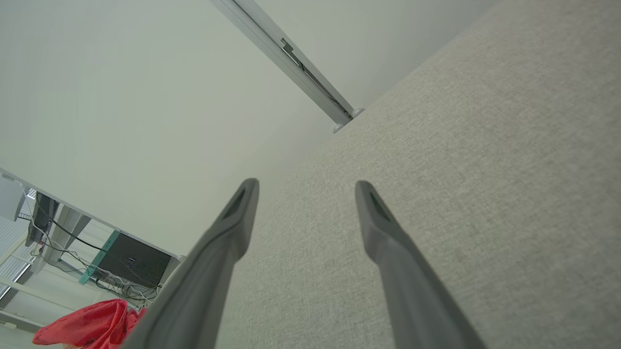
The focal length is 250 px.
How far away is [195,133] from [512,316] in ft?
2.603

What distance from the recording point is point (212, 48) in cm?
60.3

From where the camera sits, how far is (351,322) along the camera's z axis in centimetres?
17.8

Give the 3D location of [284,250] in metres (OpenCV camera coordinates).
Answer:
(-0.031, 0.091, 0.292)

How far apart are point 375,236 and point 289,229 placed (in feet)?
0.789

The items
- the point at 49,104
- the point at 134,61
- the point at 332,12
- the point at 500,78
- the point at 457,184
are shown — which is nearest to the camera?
the point at 457,184

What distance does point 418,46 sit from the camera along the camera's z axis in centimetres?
57.5

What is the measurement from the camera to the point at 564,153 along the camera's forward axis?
14.2 cm

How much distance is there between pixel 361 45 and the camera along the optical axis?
58.3 cm

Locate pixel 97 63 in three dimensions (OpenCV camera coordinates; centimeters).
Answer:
(-56.3, -29.5, 62.4)

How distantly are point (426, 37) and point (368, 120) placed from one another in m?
0.373

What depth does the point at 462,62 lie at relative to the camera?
0.269 meters

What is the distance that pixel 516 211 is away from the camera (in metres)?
0.143

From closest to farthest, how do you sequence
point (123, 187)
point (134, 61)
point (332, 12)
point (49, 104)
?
point (332, 12) → point (134, 61) → point (49, 104) → point (123, 187)

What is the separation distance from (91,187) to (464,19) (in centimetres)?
127.5

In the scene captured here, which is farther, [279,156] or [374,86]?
[279,156]

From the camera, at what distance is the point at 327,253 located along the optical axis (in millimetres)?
236

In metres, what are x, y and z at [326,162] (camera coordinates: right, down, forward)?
(0.023, -0.017, 0.354)

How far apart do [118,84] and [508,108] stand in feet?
2.801

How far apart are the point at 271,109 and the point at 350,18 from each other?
0.299 m

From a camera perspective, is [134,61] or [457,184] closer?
[457,184]

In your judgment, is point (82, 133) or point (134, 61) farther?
point (82, 133)

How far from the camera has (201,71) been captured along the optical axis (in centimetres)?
63.4
